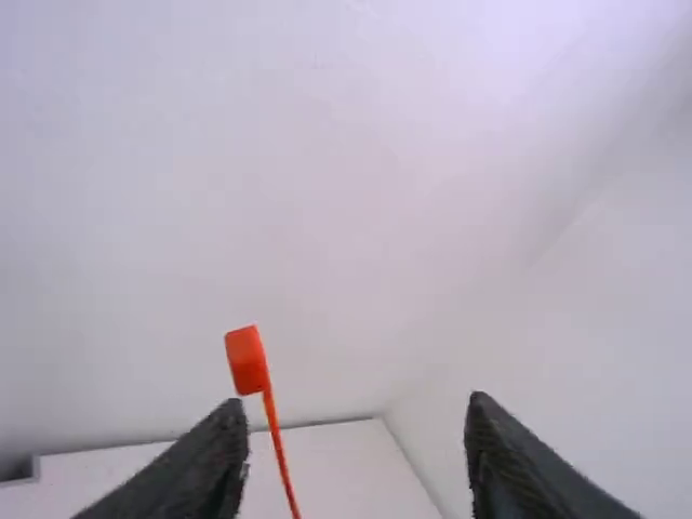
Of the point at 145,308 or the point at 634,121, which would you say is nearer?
the point at 145,308

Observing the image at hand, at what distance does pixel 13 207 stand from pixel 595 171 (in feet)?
3.078

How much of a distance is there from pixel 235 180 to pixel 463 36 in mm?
299

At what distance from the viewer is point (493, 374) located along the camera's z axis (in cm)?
96.1

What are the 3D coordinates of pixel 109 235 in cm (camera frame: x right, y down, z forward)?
(-23.5, -2.7, 40.2)

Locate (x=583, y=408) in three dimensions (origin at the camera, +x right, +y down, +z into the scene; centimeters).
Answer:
(45.7, 29.0, 83.8)

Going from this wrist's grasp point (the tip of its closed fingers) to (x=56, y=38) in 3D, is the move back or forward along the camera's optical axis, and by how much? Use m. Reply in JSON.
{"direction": "forward", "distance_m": 0.196}

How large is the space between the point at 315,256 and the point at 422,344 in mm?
466

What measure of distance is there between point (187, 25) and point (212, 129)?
3.47 inches

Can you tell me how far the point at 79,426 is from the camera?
543mm

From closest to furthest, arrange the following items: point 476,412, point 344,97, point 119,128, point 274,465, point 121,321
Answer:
point 476,412
point 119,128
point 344,97
point 121,321
point 274,465

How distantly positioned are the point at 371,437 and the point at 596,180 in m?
0.772

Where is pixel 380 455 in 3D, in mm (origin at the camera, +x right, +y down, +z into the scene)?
(58, 451, 987)

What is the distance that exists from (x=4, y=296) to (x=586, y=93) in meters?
0.803

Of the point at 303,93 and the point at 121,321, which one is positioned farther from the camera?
the point at 121,321

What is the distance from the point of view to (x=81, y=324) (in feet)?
1.471

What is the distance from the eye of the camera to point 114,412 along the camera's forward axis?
56.1 cm

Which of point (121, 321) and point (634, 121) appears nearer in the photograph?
point (121, 321)

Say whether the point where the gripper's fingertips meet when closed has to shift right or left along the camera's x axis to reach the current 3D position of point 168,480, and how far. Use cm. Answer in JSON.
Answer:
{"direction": "left", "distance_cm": 2.7}

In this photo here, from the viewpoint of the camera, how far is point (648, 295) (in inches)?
32.08

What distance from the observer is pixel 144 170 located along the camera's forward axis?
0.380 m

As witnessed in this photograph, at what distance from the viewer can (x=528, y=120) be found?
62.9cm

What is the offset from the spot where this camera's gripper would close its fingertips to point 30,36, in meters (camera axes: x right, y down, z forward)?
(-0.220, -0.188, 0.189)

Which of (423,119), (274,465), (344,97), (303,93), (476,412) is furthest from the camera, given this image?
(274,465)

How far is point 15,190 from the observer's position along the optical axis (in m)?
0.335

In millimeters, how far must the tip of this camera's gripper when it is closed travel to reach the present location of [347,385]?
816

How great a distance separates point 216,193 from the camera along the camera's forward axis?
43.5cm
